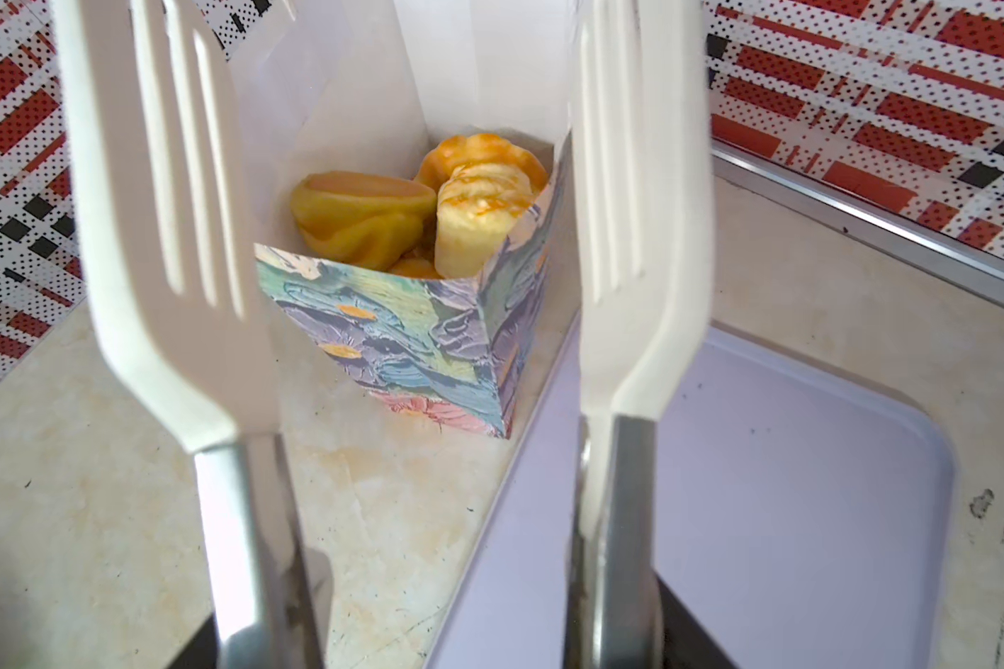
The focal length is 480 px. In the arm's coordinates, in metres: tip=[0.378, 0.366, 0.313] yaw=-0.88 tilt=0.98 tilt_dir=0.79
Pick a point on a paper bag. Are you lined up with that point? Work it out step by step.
Paper bag: at (414, 334)
Where the gripper would land if lowered straight down: (496, 569)
Offset right in the image ≈ -0.021 m
Offset up in the image ≈ 0.085 m
Image right, in the arm's axes = (cos(yaw), sin(yaw)) = (cos(-0.88), sin(-0.88)) = (0.637, -0.771)
Image up, in the arm's axes = (-sin(yaw), cos(yaw)) = (0.771, 0.637)
Move = offset right × image right + offset up × image up = -0.021 × (0.637, -0.771) + 0.085 × (0.771, 0.637) = (0.052, 0.070) m
New position = tip + move = (0.378, 0.366) + (0.052, 0.070) = (0.430, 0.436) m
Distance to move = √(0.052² + 0.070²) = 0.087 m
Lined up (within 0.02 m)? 0.087 ≥ 0.02, so no
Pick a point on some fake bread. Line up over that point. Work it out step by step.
Fake bread: at (414, 210)
Where the gripper would land if lowered straight down: (496, 569)
Offset right in the image ≈ -0.024 m
Offset up in the image ≈ 0.152 m
Image right, in the arm's axes = (cos(yaw), sin(yaw)) = (cos(-0.88), sin(-0.88)) = (0.637, -0.771)
Image up, in the arm's axes = (-sin(yaw), cos(yaw)) = (0.771, 0.637)
Move = offset right × image right + offset up × image up = -0.024 × (0.637, -0.771) + 0.152 × (0.771, 0.637) = (0.102, 0.115) m
New position = tip + move = (0.378, 0.366) + (0.102, 0.115) = (0.480, 0.481) m
Distance to move = √(0.102² + 0.115²) = 0.154 m
Lined up before moving (within 0.02 m)? 0.154 ≥ 0.02, so no
